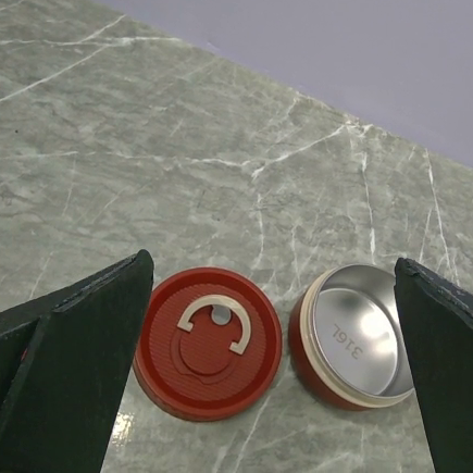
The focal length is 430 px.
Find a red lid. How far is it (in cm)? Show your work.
Pixel: (207, 363)
Edge pixels: (190, 420), (230, 272)
Apparent span = sqrt((230 - 190)**2 + (420 - 272)**2) = 153 px
Actual span ~ 11.5 cm
Distance from the camera = focal length * actual span / apparent span = 430 * 11.5 / 153 = 32.3 cm
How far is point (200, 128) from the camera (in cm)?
45.4
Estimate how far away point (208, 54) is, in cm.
51.9
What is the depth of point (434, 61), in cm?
49.5
